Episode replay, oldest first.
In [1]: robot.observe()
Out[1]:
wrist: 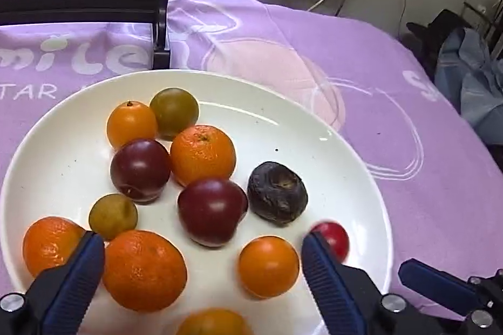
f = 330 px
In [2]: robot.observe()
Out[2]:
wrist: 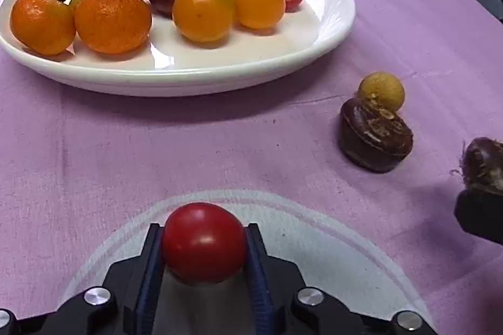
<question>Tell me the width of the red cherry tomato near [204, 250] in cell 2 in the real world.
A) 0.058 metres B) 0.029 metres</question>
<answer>B</answer>
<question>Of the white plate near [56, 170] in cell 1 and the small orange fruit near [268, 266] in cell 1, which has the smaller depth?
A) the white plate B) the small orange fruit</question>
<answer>B</answer>
